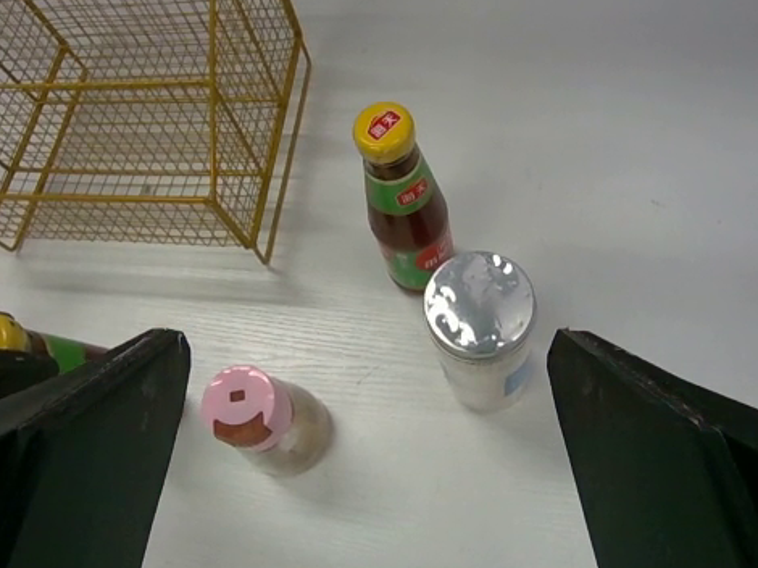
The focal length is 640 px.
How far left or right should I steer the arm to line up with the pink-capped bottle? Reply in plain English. Best guess: 58 mm to the left.
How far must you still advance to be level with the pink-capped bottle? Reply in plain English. Close to 88 mm.
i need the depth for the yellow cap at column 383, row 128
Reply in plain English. It's 334 mm away.
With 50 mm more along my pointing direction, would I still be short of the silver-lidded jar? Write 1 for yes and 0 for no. 1
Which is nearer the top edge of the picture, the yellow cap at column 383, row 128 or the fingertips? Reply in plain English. The yellow cap at column 383, row 128 is nearer the top of the picture than the fingertips.
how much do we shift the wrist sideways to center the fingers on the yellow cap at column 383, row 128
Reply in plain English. Best guess: 8 mm to the right.
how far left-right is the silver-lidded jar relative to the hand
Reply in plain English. Close to 58 mm to the right.
